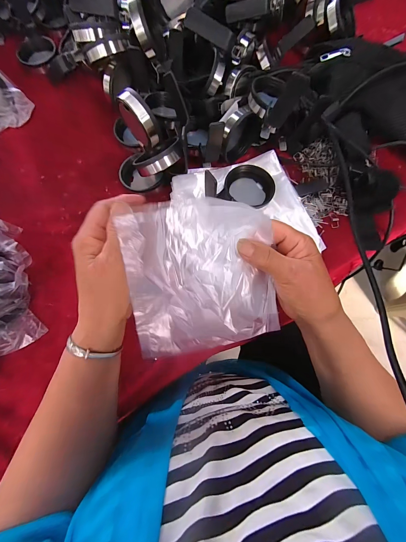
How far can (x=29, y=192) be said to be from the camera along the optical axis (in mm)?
379

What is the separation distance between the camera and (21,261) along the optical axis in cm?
33.4

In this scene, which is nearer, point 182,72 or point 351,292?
point 182,72

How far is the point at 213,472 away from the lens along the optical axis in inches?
7.50

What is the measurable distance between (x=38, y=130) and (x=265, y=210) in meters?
0.418

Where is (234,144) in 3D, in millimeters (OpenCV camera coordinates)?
(50, -203, 381)

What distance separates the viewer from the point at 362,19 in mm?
483

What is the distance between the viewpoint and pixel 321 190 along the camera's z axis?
35.9 centimetres

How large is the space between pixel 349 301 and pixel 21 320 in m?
1.159

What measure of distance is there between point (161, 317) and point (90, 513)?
15.8cm

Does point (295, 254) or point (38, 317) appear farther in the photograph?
point (38, 317)

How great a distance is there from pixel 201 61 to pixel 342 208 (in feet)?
1.015

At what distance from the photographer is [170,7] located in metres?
0.420

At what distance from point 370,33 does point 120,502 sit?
2.628 ft

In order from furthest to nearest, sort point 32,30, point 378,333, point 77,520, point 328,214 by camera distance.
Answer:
1. point 378,333
2. point 32,30
3. point 328,214
4. point 77,520

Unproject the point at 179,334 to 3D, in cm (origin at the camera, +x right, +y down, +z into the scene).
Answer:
(-2.5, 6.6, 25.0)

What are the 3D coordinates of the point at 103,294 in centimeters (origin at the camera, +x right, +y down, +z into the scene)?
(-8.5, 2.0, 20.3)

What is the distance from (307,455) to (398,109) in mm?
461

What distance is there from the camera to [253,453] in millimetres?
199

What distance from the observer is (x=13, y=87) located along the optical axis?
40.9 centimetres

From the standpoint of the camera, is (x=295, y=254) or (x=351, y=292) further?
(x=351, y=292)

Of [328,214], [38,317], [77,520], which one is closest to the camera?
[77,520]

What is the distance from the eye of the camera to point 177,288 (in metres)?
0.239
